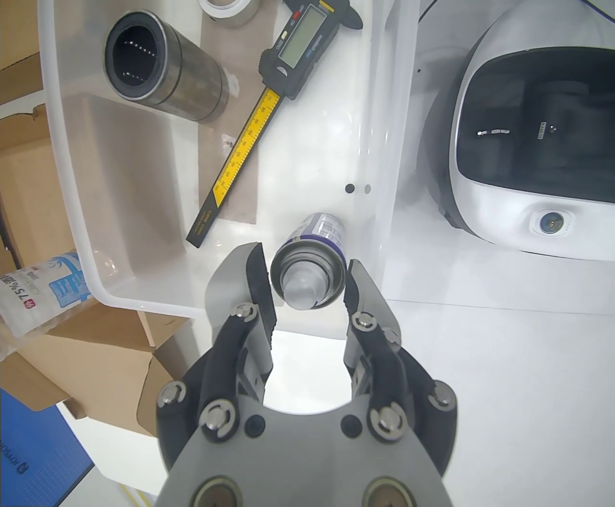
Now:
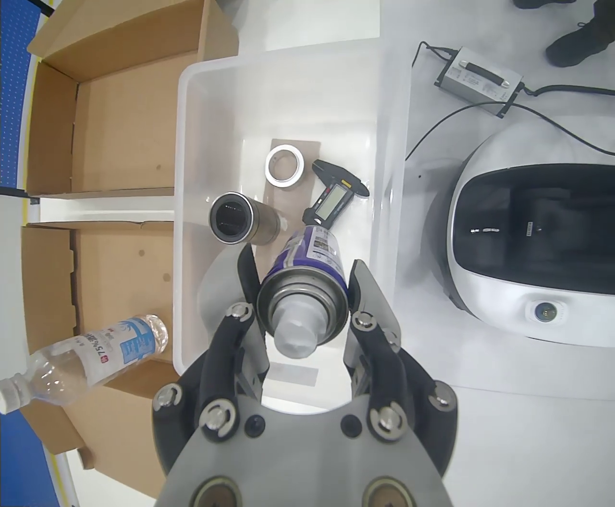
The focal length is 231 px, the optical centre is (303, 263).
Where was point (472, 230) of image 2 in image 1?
[478, 132]
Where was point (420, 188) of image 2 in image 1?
[418, 86]
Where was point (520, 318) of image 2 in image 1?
[523, 230]
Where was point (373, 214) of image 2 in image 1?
[372, 63]
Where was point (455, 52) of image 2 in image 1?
out of view
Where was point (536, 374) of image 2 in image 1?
[525, 290]
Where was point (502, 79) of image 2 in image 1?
out of view
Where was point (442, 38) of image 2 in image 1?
out of view
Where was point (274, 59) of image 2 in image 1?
out of view
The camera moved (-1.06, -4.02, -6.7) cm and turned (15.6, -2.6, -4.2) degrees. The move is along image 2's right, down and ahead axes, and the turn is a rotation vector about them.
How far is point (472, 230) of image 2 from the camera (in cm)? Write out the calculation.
Match in image 1: (478, 132)
Lens distortion: too large to triangulate
Depth by eye ≈ 65.1 cm
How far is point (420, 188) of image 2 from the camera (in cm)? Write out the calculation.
Match in image 1: (418, 86)
Lens distortion: too large to triangulate
Depth by eye ≈ 88.8 cm
